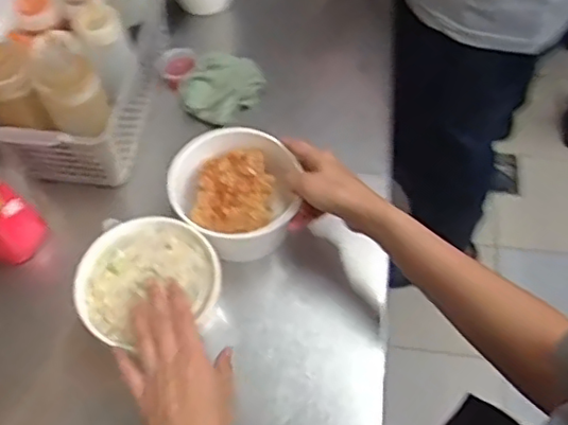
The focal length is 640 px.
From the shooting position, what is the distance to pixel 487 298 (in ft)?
1.79

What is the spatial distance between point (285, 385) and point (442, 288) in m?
0.19

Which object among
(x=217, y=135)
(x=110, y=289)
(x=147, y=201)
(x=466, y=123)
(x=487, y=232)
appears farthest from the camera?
(x=487, y=232)

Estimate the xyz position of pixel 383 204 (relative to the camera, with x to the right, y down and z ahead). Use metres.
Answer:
(0.092, -0.008, 0.594)

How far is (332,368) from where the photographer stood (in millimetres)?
645

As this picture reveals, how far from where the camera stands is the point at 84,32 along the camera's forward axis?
687mm

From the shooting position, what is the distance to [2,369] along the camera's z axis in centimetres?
71.4

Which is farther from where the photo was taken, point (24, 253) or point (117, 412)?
point (24, 253)

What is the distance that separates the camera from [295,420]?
2.047 ft

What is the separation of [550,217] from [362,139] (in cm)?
115.5

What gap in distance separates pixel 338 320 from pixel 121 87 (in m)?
0.36

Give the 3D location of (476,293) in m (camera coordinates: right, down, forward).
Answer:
(0.164, 0.069, 0.552)

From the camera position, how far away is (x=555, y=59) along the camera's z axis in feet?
6.50

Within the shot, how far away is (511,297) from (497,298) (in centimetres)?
1.1

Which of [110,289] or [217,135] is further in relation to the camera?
[217,135]

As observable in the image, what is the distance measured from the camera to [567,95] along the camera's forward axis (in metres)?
2.07

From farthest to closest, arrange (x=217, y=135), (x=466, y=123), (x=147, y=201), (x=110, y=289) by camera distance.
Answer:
(x=466, y=123), (x=147, y=201), (x=217, y=135), (x=110, y=289)

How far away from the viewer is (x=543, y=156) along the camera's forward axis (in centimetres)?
183.0

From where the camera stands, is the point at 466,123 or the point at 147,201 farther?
the point at 466,123

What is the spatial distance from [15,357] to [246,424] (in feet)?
0.94

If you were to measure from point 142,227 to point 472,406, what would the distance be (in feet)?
1.20

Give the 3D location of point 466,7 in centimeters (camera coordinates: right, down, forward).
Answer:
(24.2, -27.2, 84.8)

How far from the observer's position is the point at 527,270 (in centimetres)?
170.6
